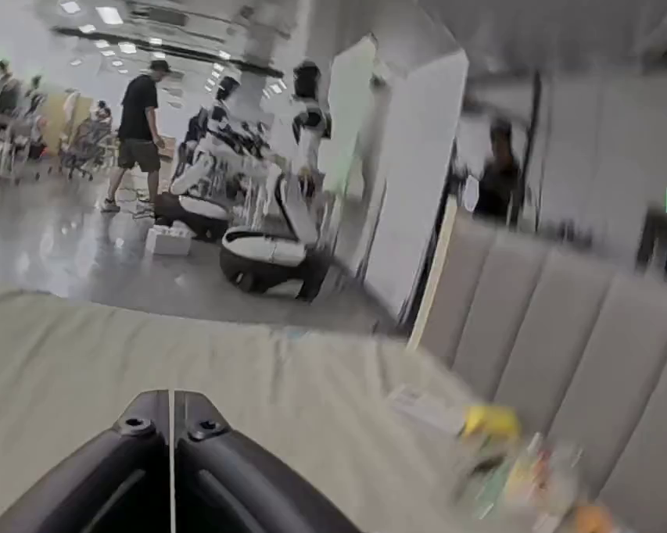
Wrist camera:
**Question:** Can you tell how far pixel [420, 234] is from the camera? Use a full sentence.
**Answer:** From where the picture was taken, pixel [420, 234] is about 2.87 meters away.

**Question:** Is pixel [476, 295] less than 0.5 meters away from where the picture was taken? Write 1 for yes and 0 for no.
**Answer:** 0

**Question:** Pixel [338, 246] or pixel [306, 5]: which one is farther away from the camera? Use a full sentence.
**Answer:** When pixel [338, 246] and pixel [306, 5] are compared by camera distance, the farther is pixel [306, 5].

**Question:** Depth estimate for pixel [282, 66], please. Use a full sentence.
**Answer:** The camera sees pixel [282, 66] at a depth of 5.96 meters.

